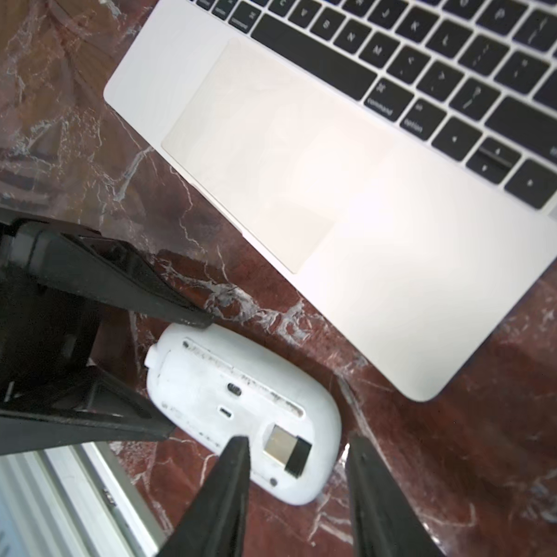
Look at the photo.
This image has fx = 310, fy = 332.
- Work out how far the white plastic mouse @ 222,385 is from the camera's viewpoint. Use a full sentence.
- From where the picture was taken, the white plastic mouse @ 222,385 is about 0.156 m away.
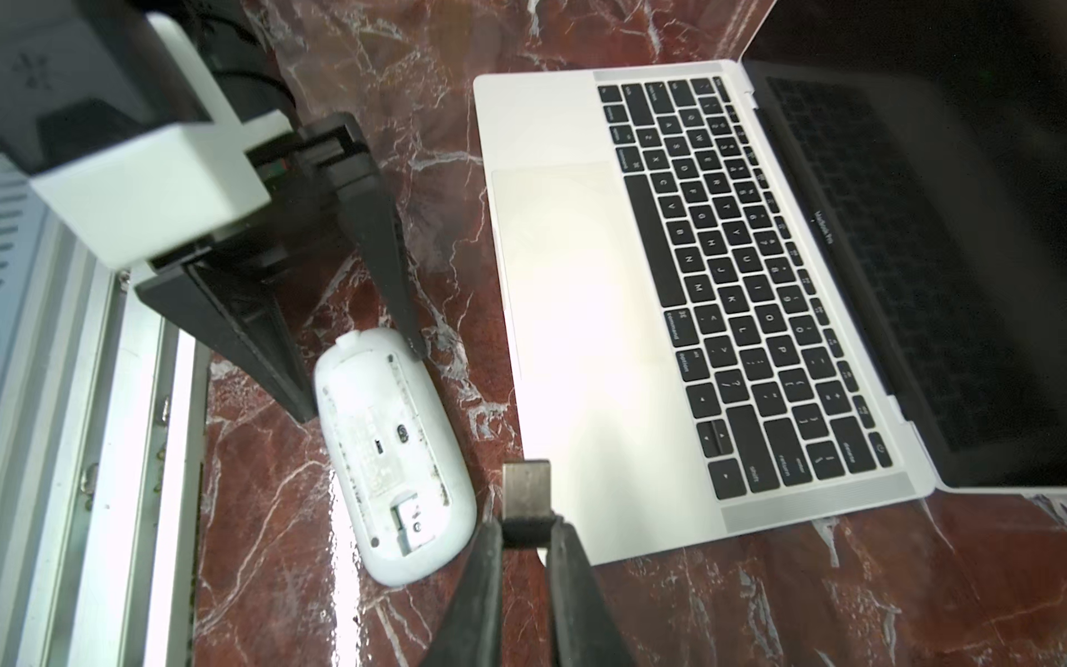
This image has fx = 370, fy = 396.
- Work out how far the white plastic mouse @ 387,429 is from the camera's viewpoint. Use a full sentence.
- From where the picture was taken, the white plastic mouse @ 387,429 is about 0.173 m away.
